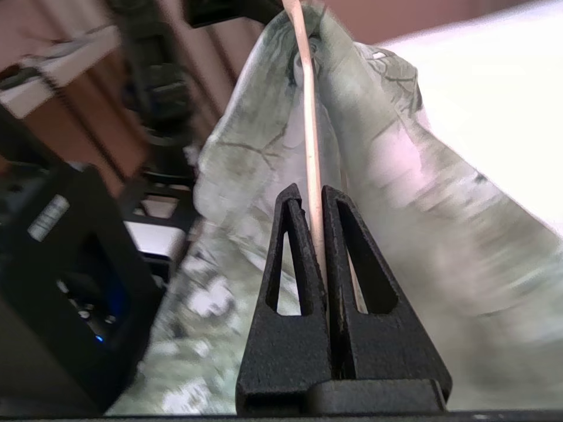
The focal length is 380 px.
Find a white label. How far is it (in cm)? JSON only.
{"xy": [53, 211], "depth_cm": 28.6}
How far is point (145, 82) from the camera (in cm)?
52.1
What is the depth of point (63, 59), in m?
1.183
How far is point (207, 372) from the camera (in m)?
0.347
